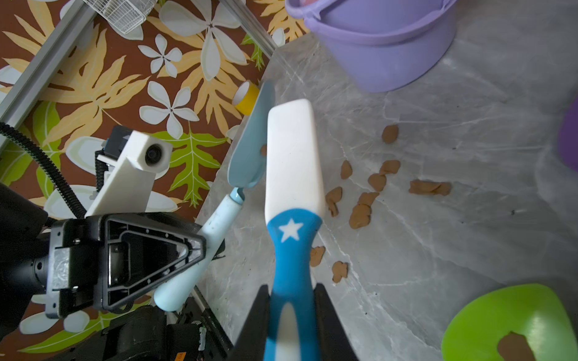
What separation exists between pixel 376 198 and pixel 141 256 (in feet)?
0.891

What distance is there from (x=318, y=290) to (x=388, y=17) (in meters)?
0.273

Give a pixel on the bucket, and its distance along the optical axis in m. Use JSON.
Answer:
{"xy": [384, 41], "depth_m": 0.240}

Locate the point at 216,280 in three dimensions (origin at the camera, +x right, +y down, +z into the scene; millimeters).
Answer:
(-158, 202, 453)

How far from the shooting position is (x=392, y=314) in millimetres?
228

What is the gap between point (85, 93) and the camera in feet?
1.515

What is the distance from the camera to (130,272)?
165mm

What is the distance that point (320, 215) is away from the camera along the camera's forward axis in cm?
10.8

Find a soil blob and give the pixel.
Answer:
[263,149]

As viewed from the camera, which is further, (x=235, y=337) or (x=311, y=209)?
(x=235, y=337)

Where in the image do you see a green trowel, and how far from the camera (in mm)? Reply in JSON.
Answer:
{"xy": [512, 317], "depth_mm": 170}

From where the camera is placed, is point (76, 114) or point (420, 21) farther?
point (76, 114)

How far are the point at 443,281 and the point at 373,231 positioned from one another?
84 mm

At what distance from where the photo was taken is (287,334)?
0.073 m

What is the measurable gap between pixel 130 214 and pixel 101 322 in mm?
609

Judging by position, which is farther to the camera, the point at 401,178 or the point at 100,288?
the point at 401,178

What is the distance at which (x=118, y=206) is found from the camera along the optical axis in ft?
0.635

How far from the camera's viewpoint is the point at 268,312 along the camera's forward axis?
8.0 cm

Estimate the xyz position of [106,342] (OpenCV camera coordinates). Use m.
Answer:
(-0.268, 0.222, 0.305)

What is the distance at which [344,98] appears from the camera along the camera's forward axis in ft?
1.322
